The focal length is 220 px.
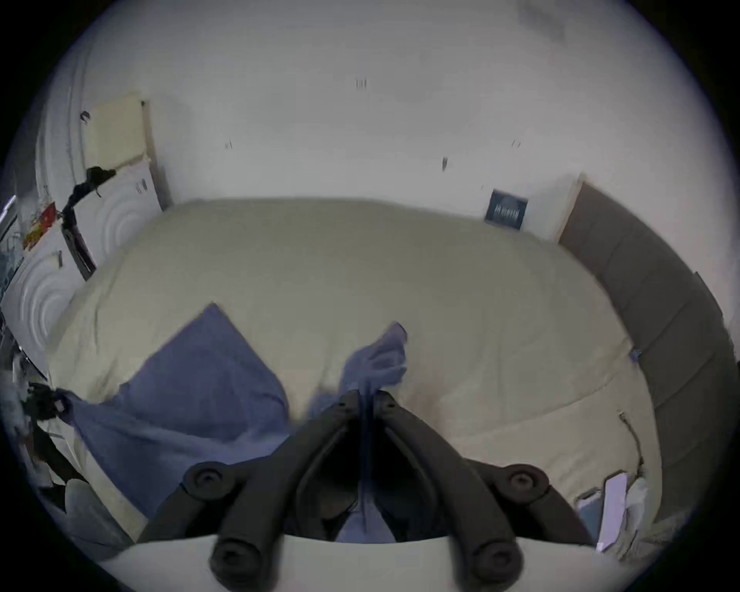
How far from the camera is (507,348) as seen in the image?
37.0cm

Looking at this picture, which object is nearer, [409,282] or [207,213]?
[409,282]

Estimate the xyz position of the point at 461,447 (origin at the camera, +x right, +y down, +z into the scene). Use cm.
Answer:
(13.0, 21.3, 24.4)

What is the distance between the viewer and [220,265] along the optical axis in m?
0.511

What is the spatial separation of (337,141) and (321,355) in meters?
0.817

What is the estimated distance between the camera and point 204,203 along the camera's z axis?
970 millimetres

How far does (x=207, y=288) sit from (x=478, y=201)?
100.6 cm

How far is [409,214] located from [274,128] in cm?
71.0

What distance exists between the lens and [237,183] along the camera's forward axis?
88.4 cm

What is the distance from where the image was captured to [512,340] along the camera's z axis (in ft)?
1.259

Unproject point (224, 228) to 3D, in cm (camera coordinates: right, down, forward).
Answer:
(-55.5, -26.0, 69.3)

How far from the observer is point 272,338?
0.360 m

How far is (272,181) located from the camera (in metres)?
0.870

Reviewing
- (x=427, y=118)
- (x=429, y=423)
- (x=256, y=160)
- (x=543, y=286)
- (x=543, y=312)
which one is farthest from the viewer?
(x=256, y=160)

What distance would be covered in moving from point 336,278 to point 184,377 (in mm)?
375

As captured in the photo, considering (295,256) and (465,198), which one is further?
(465,198)

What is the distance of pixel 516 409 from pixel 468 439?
0.106 metres

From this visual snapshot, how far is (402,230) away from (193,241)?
76.9 cm

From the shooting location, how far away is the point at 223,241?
0.616 meters

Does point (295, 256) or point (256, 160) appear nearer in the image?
point (295, 256)

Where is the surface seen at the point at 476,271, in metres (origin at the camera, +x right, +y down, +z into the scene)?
(0.299, -0.069, 0.566)

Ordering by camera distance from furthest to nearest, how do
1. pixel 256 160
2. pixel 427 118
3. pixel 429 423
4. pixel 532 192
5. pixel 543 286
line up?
pixel 256 160
pixel 532 192
pixel 427 118
pixel 543 286
pixel 429 423

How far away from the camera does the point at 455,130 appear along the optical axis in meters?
0.633
